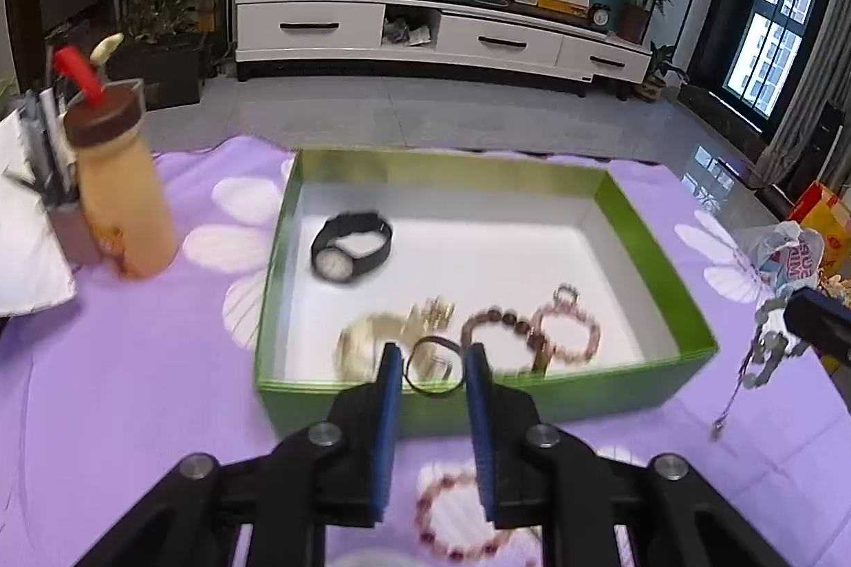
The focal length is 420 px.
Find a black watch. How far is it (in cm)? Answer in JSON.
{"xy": [334, 262], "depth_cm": 30.4}
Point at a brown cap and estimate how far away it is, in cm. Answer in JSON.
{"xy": [89, 126], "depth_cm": 19.6}
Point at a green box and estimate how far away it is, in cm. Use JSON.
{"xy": [631, 387], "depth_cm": 22.8}
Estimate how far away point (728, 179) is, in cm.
171.9
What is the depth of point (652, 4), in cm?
189.6
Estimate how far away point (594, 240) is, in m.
0.390
